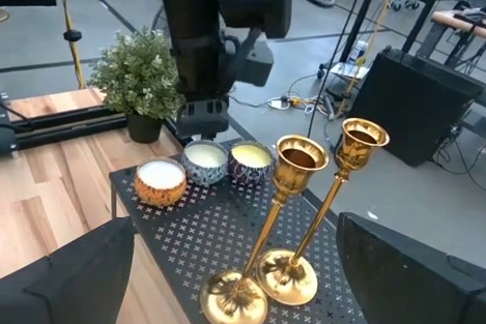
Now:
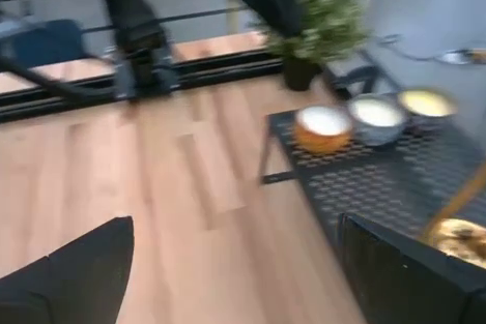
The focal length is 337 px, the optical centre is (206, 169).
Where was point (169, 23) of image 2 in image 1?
[11, 73]
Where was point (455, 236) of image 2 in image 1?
[277, 265]
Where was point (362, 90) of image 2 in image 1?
[200, 139]
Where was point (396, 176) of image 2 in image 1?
[228, 218]
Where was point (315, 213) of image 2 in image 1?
[159, 266]
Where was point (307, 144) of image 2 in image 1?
[148, 198]
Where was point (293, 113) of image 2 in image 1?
[136, 168]
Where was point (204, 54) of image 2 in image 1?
[47, 110]
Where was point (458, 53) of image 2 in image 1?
[280, 100]
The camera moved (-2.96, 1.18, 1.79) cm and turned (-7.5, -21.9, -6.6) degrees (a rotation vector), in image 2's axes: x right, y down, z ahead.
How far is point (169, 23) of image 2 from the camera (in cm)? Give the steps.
Same point in image 1: (11, 73)
Lens distortion: small
Without the rotation = (11, 73) rotated by (7.5, 21.9, 6.6) degrees = (166, 25)
Shift in x = 166 - 169 = -3 px, too small to triangulate
Estimated depth: about 260.7 cm
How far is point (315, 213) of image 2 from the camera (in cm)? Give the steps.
Same point in image 1: (159, 266)
Lens distortion: small
Without the rotation = (159, 266) rotated by (7.5, 21.9, 6.6) degrees = (281, 222)
Shift in x = 281 - 315 = -34 px
Pixels from centre = 281 - 206 = 75 px
Depth = (focal length * move right - pixels from centre * move ahead) / shift = (337 * (-2.96) - 75 * 1.79) / (-34) = (-997.52 - 134.25) / (-34) = -1131.77 / (-34) = 33.3 cm
